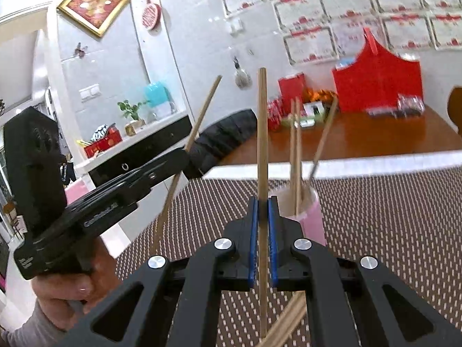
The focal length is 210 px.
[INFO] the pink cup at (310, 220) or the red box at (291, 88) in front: pink cup
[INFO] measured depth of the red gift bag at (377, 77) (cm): 77.2
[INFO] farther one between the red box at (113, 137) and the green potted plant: green potted plant
